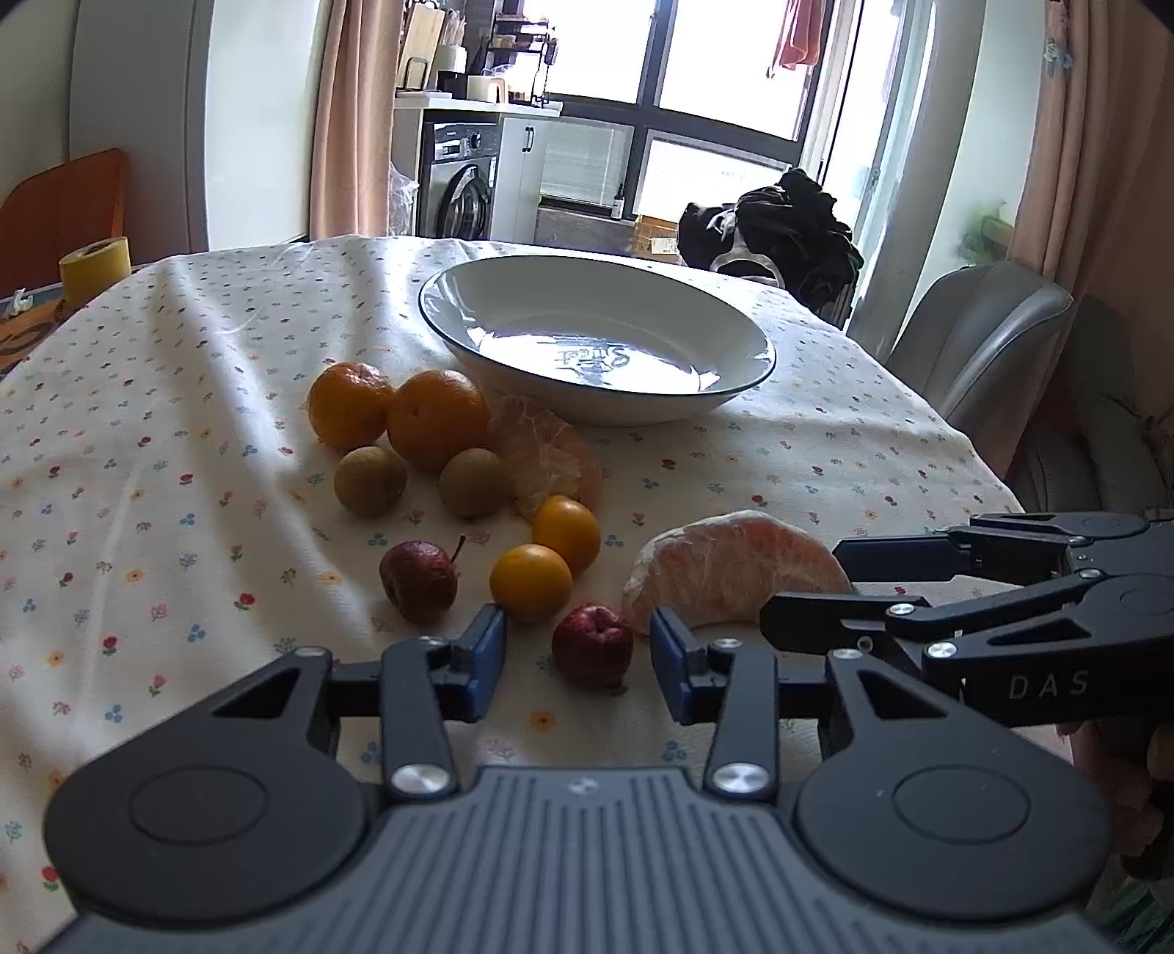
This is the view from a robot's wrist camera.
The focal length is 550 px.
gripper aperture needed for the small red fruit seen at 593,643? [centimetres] I'd say 2.4 centimetres.
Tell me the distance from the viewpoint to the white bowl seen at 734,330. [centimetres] Its depth is about 33.5 centimetres.
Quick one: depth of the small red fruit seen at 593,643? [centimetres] It's about 15.3 centimetres away.
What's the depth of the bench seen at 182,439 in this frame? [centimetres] 21.4 centimetres or so.
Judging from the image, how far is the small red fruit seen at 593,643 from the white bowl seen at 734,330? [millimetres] Around 254 millimetres, point to point.
